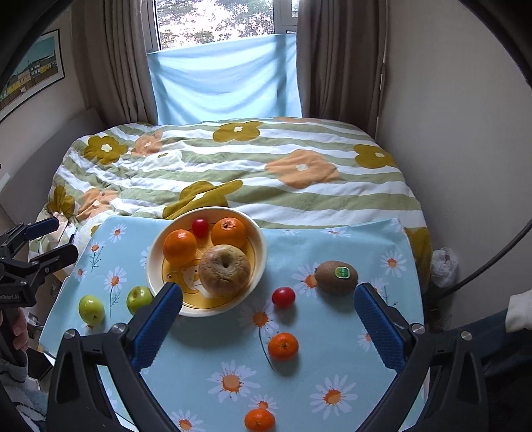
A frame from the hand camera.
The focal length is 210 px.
Q1. Any idea how wide the red tomato is in mm? Reply in plain English.
A1. roughly 33 millimeters

Q2. Any idea how wide the brownish apple is in mm? Reply in plain English.
A2. roughly 69 millimeters

Q3. Pick the nearer of the kiwi and the cream bowl. Reply in plain English.
A3. The kiwi is closer to the camera.

Q4. What is the depth value of the brownish apple in mm? Reply in plain English.
A4. Somewhere near 251 millimeters.

Q5. Hey, which is nearer the camera, the flowered striped quilt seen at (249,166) or the red tomato? Reply in plain English.
A5. The red tomato is the nearer one.

